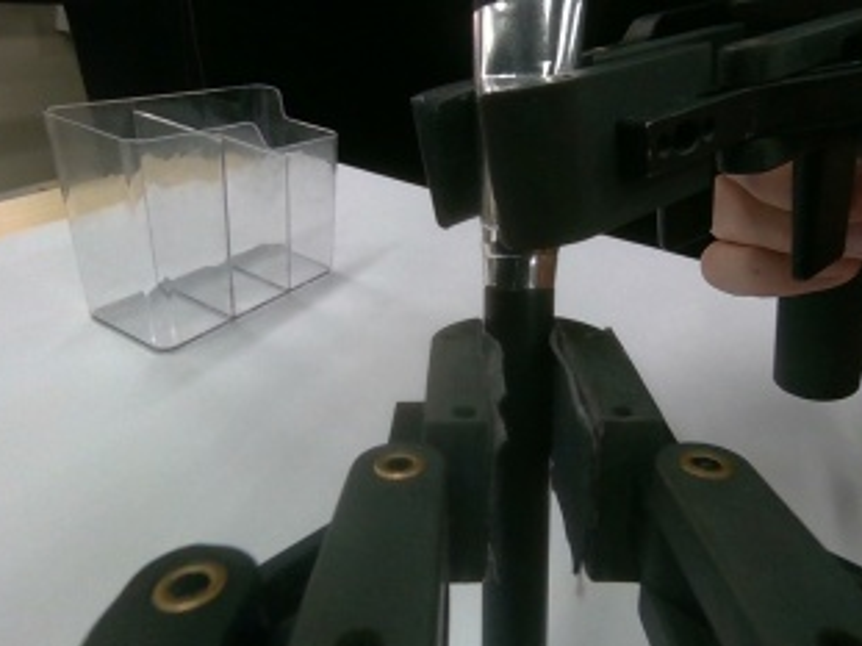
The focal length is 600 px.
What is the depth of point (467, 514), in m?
0.074
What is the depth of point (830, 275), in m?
0.154
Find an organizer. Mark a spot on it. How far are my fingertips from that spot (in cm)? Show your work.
Where the fingertips would meet: at (516, 367), depth ≈ 11.2 cm
Organizer: at (198, 176), depth ≈ 25.8 cm
Ahead = object depth - fingertip depth = 25.8 - 11.2 = 14.6 cm
Right of the fingertips ≈ -12.3 cm
Down from the fingertips ≈ -7.4 cm
Distance = sqrt(ahead^2 + right^2 + down^2) = sqrt(14.6^2 + (-12.3)^2 + (-7.4)^2) = 20.5 cm
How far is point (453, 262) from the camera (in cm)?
41.3
